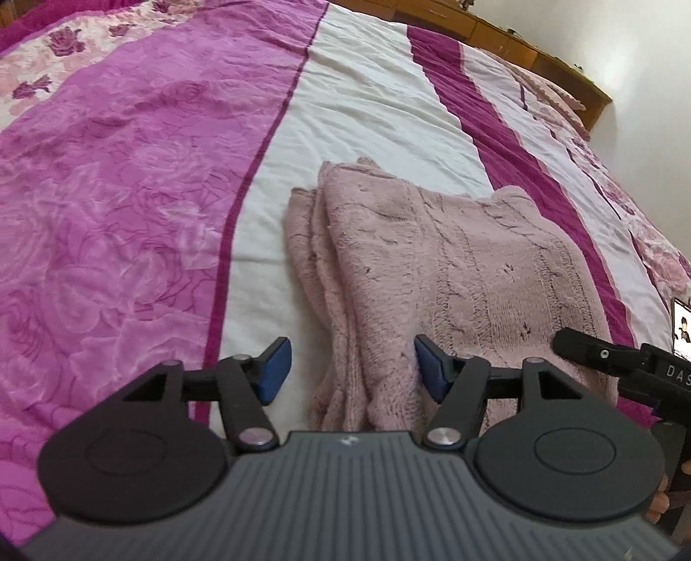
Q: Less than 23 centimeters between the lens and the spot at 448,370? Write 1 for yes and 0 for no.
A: 1
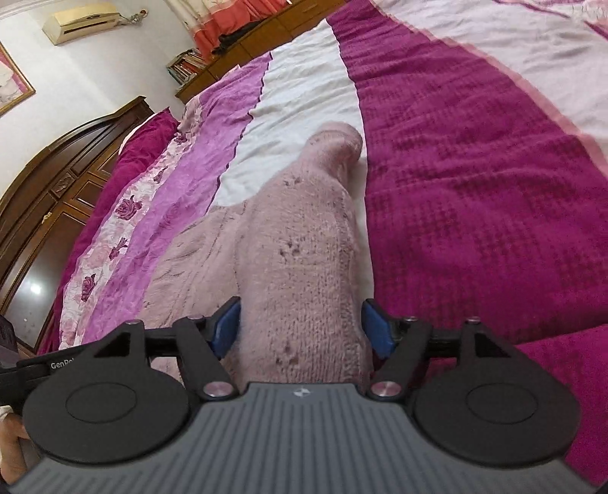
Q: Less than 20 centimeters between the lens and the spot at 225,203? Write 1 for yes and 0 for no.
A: 0
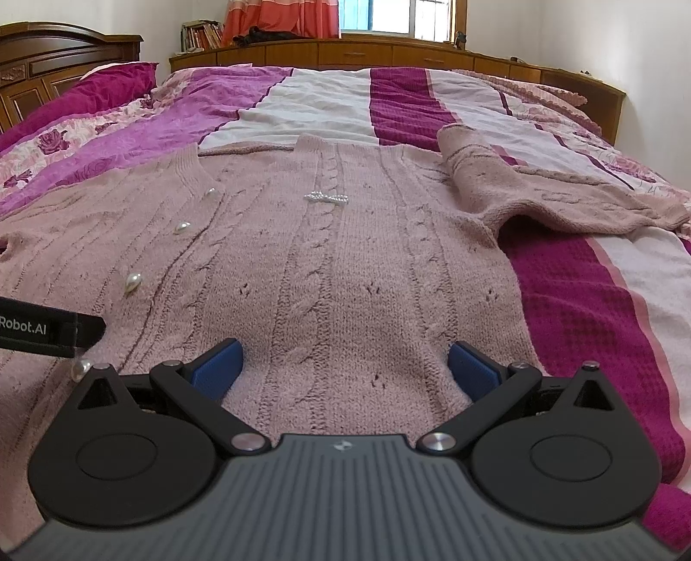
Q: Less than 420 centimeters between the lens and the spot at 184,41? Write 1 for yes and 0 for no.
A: 1
